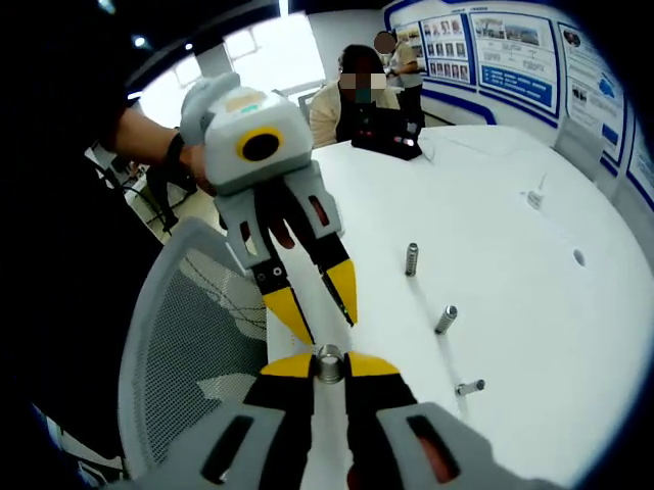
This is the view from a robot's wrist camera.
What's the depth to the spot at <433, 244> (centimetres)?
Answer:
31.9 centimetres
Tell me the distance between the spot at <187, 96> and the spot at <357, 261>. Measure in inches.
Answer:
11.9 inches
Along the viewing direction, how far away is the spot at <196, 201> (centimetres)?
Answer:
262.5 centimetres
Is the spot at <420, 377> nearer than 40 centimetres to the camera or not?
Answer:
Yes
